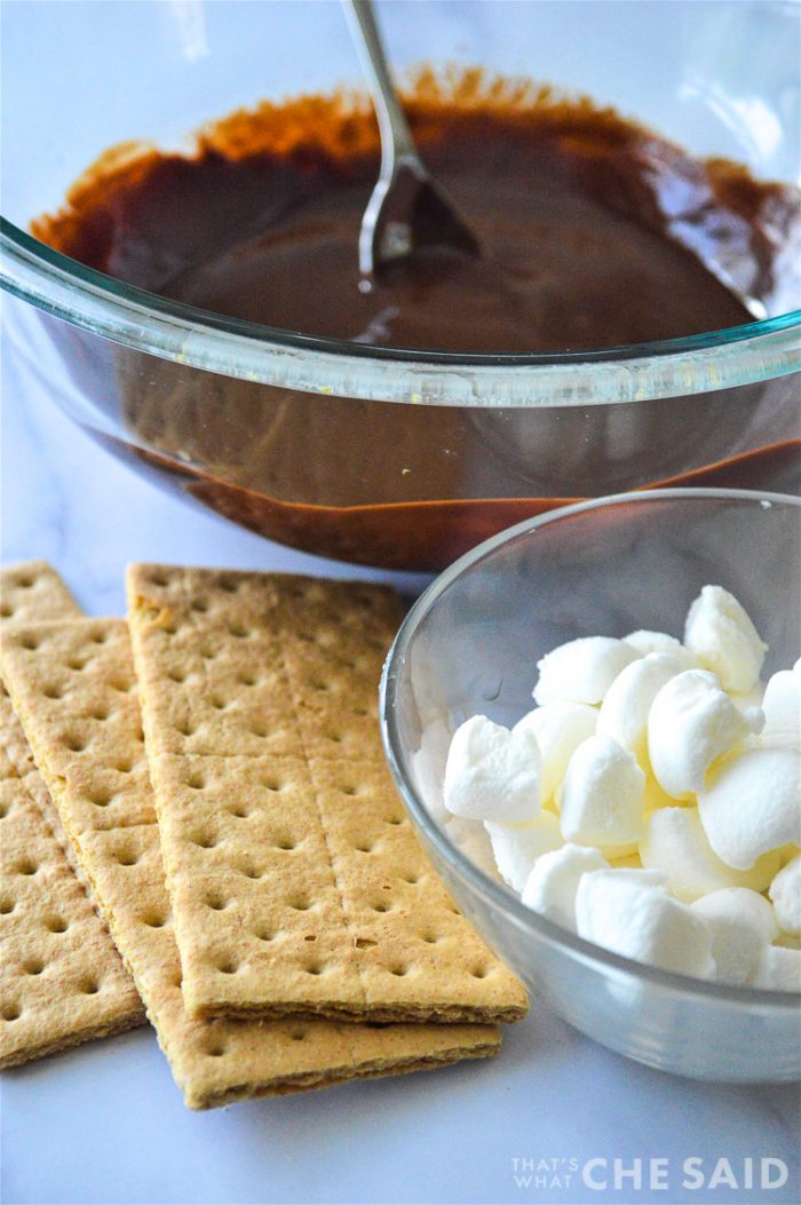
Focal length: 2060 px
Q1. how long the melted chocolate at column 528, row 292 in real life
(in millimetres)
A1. 170 mm

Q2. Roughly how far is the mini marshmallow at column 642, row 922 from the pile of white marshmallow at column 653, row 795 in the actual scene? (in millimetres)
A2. 38 mm

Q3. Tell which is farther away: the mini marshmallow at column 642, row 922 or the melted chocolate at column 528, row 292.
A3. the melted chocolate

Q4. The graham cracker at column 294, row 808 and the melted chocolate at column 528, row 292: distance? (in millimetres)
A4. 135 mm

